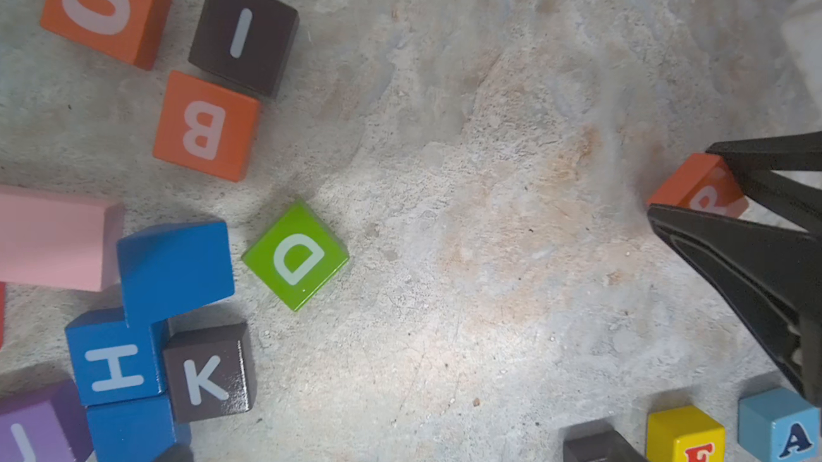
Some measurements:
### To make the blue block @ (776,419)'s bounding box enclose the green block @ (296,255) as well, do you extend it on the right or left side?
left

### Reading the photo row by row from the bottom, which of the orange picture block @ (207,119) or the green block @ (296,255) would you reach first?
the green block

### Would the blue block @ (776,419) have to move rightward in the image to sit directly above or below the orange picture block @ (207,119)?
no

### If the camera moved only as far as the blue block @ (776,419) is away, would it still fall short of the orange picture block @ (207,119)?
no

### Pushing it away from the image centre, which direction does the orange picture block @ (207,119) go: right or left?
left

